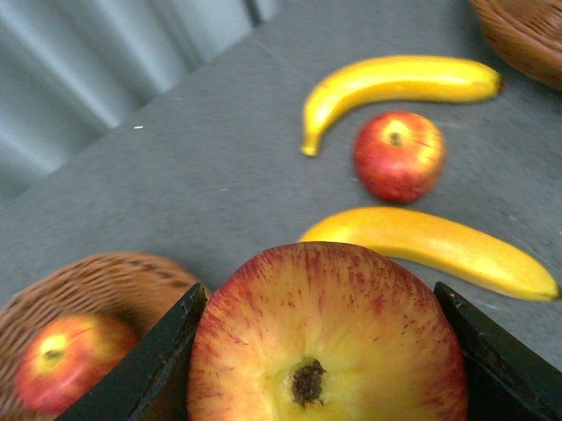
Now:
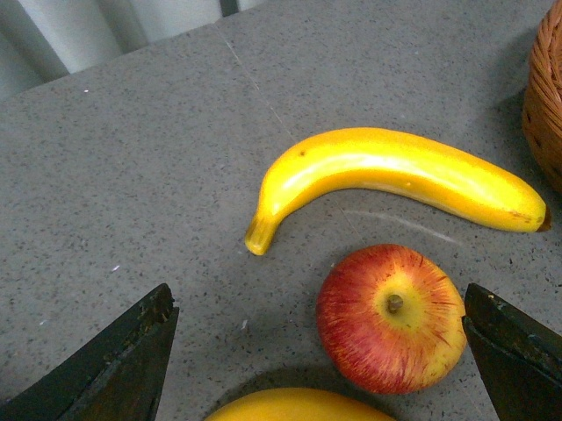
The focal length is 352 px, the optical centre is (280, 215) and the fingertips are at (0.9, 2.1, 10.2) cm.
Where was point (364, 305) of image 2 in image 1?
[375, 140]
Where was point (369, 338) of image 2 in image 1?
[382, 156]
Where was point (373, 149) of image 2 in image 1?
[372, 71]
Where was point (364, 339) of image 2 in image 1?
[379, 157]
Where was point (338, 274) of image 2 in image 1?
[359, 134]
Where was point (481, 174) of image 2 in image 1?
[447, 66]
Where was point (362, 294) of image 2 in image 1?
[373, 135]
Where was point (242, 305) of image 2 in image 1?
[308, 187]
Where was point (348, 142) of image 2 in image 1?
[354, 72]
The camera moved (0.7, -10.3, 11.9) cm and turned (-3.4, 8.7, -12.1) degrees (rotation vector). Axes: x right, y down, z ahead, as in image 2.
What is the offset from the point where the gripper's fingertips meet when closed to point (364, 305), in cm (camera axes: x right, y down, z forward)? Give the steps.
Match in image 1: (375, 140)
Lens distortion: small
With the camera's turn undone = (375, 140) rotated by (3.4, -8.7, 12.1) degrees = (336, 137)
Parallax in y = 137 - 305 = -168 px
Pixels from centre = 137 - 215 = -78 px
Depth = (focal length · move down - pixels from centre · move ahead) / parallax = (352 · (-10.3) - (-78) · 11.9) / (-168) = (-3625.6 - (-928.2)) / (-168) = -2697.4 / (-168) = 16.1 cm
Right of the camera = (x - centre x) · depth / focal length = (364 - 280) · 16.1 / 352 = 3.8 cm
Down from the camera = (y - centre y) · depth / focal length = (305 - 215) · 16.1 / 352 = 4.1 cm
From the fingertips = (right, down, depth) - fingertips = (3.8, 4.1, 16.1) - (0.9, 2.1, 10.2) = (2.9, 2.0, 5.9) cm
Would the fingertips close on that exact spot? no
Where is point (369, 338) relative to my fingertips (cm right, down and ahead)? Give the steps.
Match in image 1: (382, 156)
Lens distortion: small
With the camera's turn undone = (382, 156) rotated by (3.4, -8.7, 12.1) degrees = (339, 154)
Parallax in y = 154 - 338 = -184 px
Pixels from centre = 154 - 215 = -61 px
Depth = (focal length · move down - pixels from centre · move ahead) / parallax = (352 · (-10.3) - (-61) · 11.9) / (-184) = (-3625.6 - (-725.9)) / (-184) = -2899.7 / (-184) = 15.8 cm
Right of the camera = (x - centre x) · depth / focal length = (369 - 280) · 15.8 / 352 = 4.0 cm
Down from the camera = (y - centre y) · depth / focal length = (338 - 215) · 15.8 / 352 = 5.5 cm
From the fingertips = (right, down, depth) - fingertips = (4.0, 5.5, 15.8) - (0.9, 2.1, 10.2) = (3.1, 3.4, 5.6) cm
Would the fingertips close on that exact spot? no
